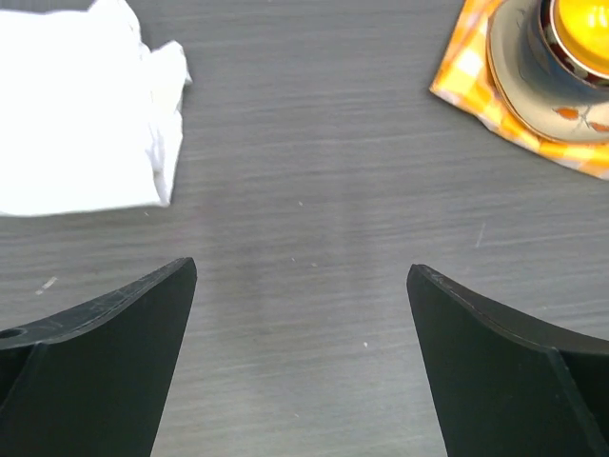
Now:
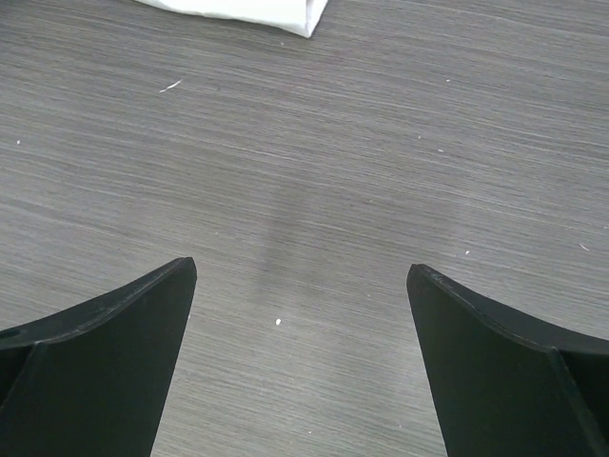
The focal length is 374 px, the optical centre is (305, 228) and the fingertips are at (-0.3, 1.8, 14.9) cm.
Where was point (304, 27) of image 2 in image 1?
[160, 199]
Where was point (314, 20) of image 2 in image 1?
[169, 186]
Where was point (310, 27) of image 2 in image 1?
[167, 194]
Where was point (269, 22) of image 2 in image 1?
[126, 206]
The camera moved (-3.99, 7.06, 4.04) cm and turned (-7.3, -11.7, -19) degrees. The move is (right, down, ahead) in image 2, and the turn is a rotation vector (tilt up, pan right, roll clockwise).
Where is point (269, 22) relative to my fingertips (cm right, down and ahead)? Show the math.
Same point in image 1: (126, 206)
Lens distortion: small
Without the rotation = (126, 206) rotated by (7.3, 11.7, 19) degrees = (232, 119)
Disparity in y = 119 − 22 = 97 px
Pixels from centre = 119 − 228 = -109 px
Depth = (focal length × move down − pixels from centre × move ahead) / disparity = (374 × 7.06 − (-109) × 4.04) / 97 = (2640.44 − (-440.36)) / 97 = 3080.8 / 97 = 31.8 cm
Right of the camera ≈ -3.1 cm
Down from the camera ≈ -17.7 cm
From the fingertips = (right, down, depth) − fingertips = (-3.1, -17.7, 31.8) − (-0.3, 1.8, 14.9) = (-2.8, -19.5, 16.9) cm
Between the fingers? no
